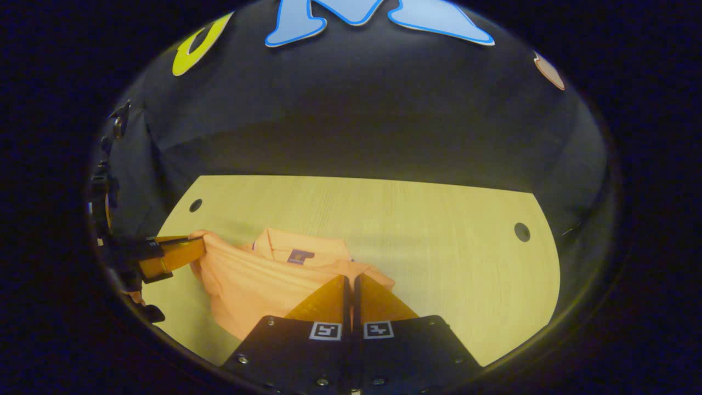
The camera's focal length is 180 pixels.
real distance the point at [294, 99] to the point at [286, 101] = 19 millimeters
the point at [454, 124] depth from viewpoint = 246 millimeters
camera range to the point at [452, 285] = 232 millimeters
